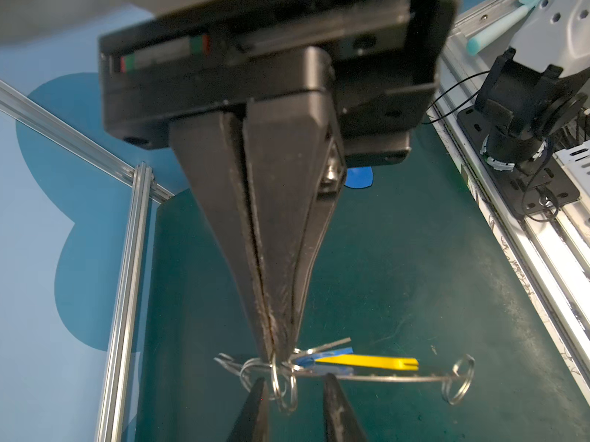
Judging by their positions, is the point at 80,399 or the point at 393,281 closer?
the point at 393,281

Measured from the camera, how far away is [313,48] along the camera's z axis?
0.207 ft

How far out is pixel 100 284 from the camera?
51.7 centimetres

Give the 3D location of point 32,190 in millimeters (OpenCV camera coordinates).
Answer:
(-498, -54, 476)

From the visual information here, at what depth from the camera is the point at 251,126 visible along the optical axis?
0.066m

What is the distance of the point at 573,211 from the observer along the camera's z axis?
0.328 metres

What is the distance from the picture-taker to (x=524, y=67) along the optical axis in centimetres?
28.6

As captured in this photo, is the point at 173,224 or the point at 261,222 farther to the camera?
the point at 173,224

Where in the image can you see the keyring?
(448,390)

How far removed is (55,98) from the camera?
509mm

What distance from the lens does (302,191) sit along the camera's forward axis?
2.64 inches

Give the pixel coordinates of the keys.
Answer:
[338, 352]

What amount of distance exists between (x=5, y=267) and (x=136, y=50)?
1.815 ft

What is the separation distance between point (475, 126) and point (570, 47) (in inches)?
7.25

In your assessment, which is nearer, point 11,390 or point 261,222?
point 261,222

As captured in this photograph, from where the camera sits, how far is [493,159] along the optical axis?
1.242ft

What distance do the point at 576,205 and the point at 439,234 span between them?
160 mm

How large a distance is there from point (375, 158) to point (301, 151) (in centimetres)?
5.2

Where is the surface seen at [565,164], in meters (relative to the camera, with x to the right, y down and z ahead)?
(0.375, -0.073, 0.354)
